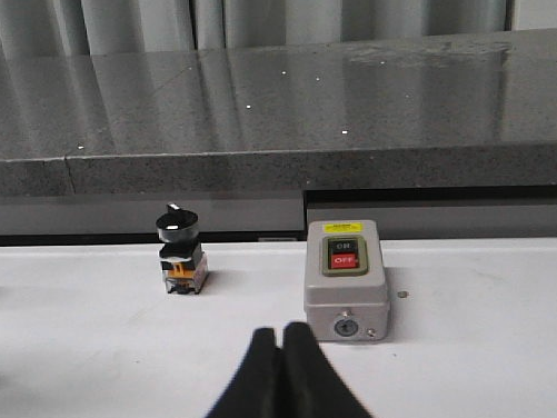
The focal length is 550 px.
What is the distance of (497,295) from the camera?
17.03 inches

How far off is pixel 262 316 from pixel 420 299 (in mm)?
126

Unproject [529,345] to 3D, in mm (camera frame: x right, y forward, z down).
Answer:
(172, 377, 93)

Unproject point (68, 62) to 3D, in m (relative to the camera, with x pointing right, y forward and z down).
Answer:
(-0.391, 1.029, -0.272)

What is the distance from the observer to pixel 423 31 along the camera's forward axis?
3.437 ft

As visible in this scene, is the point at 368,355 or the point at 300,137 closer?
the point at 368,355

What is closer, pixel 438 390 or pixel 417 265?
pixel 438 390

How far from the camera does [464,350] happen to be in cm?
37.7

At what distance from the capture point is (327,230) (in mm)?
442

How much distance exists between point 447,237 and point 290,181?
161 mm

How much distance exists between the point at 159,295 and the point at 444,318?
23.3cm

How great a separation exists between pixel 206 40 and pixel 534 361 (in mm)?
884

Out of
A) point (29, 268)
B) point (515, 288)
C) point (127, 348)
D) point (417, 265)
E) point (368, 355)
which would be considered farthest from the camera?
point (29, 268)

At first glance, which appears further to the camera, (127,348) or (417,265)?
(417,265)

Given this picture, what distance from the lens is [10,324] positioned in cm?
44.5

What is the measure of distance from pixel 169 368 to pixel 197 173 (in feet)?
0.626

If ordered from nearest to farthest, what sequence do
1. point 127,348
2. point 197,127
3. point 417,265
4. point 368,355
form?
point 368,355 < point 127,348 < point 417,265 < point 197,127

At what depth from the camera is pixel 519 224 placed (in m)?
0.510

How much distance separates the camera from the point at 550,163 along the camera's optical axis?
1.523 feet

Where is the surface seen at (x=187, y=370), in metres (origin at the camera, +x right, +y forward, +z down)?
(-0.063, 0.380, 0.113)

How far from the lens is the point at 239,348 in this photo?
1.302 feet

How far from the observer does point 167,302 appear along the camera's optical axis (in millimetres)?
456

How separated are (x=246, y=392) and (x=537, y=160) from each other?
0.446 metres
